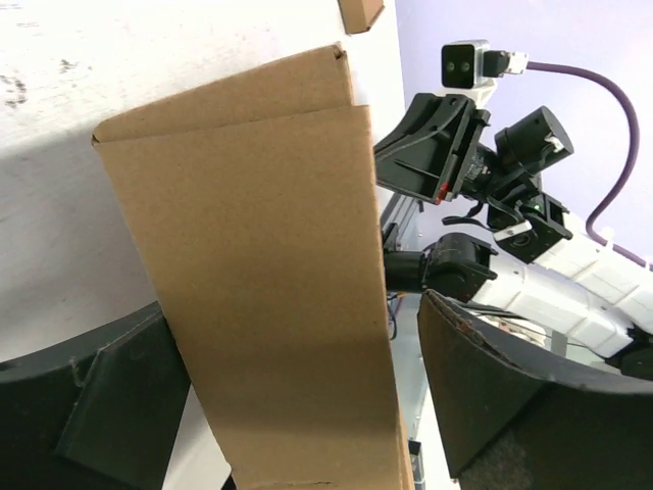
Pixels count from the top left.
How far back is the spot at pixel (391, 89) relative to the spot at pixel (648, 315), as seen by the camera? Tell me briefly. Roughly 6.9 inches farther from the camera.
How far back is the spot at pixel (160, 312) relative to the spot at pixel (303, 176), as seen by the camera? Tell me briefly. Roughly 0.9 inches farther from the camera.
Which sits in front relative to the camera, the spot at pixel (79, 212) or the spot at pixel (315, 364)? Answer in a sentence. That's the spot at pixel (315, 364).
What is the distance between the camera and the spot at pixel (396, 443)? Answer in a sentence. That's 4.8 inches.
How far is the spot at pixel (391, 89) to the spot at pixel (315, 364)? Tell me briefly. Somewhere around 23.8 inches.
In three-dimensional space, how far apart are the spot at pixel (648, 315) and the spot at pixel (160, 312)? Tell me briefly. Straight line: 21.6 inches.
